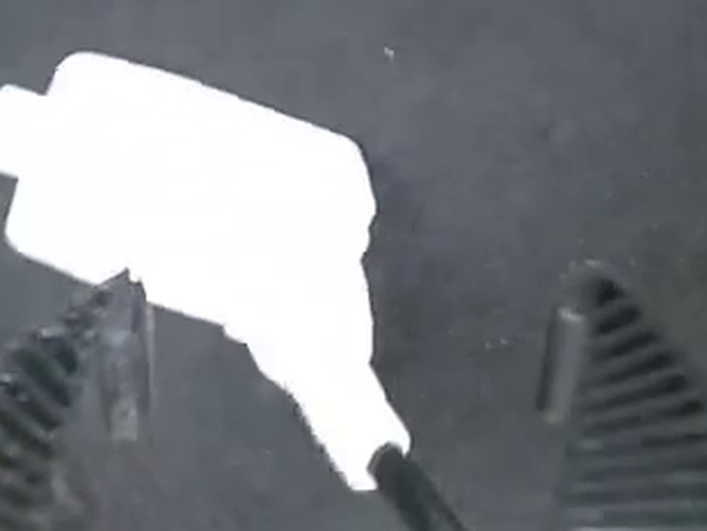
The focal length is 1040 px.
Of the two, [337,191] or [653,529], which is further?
[337,191]

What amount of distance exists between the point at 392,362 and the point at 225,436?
3.3cm

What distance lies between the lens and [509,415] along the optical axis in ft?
0.638

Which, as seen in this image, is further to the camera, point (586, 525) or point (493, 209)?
point (493, 209)

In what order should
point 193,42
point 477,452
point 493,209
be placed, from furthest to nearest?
1. point 477,452
2. point 493,209
3. point 193,42

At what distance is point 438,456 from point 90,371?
10.0 cm

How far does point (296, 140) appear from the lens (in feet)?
0.528

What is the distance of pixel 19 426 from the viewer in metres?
0.099

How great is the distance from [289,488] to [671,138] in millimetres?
91

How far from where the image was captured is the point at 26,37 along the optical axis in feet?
0.489

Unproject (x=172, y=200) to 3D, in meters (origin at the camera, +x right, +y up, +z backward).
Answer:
(-0.027, 0.010, -0.156)

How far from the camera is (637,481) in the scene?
0.323ft

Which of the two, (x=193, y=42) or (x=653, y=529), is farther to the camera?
(x=193, y=42)

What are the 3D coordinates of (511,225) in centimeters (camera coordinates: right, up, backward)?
(2.6, 0.7, -17.7)

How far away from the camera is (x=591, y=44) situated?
0.536 feet

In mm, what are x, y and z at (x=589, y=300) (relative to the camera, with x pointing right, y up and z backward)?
(26, -4, -120)

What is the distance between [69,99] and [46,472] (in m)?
0.073

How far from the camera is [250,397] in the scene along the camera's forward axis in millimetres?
186

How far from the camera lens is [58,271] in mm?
168

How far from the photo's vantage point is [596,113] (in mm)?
169

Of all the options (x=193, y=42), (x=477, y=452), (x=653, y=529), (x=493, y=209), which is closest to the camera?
(x=653, y=529)
